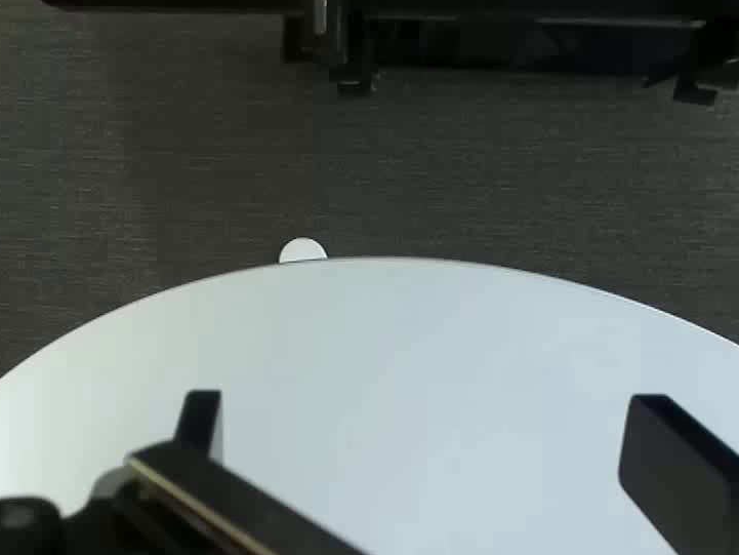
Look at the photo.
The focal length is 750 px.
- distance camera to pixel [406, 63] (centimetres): 121.6
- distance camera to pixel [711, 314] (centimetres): 123.6
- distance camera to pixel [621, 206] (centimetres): 122.5
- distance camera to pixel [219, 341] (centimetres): 53.0
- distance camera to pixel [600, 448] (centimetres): 52.0
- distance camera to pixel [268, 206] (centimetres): 126.8
